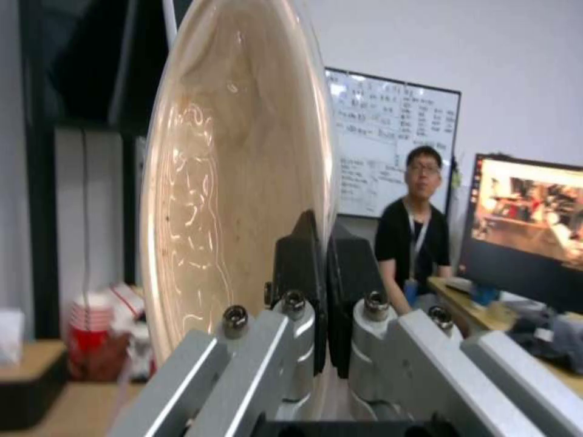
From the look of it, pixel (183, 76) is 19cm from the camera.
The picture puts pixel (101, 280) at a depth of 111cm.
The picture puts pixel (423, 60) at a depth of 263cm.
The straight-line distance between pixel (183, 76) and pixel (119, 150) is 115cm.
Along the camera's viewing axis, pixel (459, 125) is 273cm out.
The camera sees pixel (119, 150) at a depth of 116cm.
